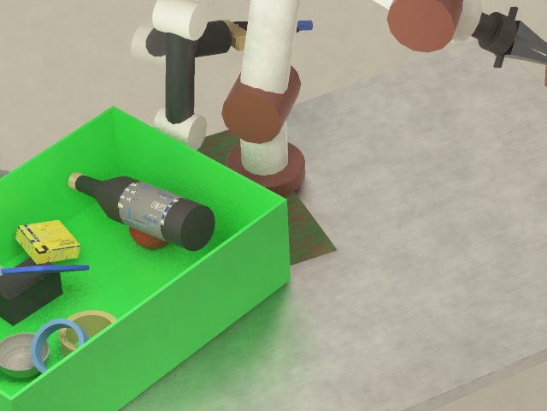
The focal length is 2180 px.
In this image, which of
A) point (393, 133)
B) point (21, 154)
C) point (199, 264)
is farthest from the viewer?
point (21, 154)

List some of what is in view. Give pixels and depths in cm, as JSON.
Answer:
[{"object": "box", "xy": [27, 292], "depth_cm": 353.0}]

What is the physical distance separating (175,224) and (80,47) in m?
2.371

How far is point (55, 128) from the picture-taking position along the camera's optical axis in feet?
17.981

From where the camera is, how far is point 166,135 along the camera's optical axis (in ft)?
11.961

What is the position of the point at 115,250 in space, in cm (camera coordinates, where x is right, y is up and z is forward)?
(-26.6, -7.6, 368.0)

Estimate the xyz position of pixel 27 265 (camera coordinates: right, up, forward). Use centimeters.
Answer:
(-40.3, -9.7, 357.2)

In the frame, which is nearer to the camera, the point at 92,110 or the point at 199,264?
the point at 199,264

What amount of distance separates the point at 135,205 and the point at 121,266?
0.553 ft

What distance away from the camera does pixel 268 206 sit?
3537 mm

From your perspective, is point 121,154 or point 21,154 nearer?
point 121,154

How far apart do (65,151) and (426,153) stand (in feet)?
2.139

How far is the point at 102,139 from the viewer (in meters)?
3.723

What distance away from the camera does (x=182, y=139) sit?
3.688 metres

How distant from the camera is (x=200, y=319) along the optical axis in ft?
11.334

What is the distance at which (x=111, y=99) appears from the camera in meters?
5.567

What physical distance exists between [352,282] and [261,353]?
0.730 feet

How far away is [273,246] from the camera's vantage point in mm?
3526
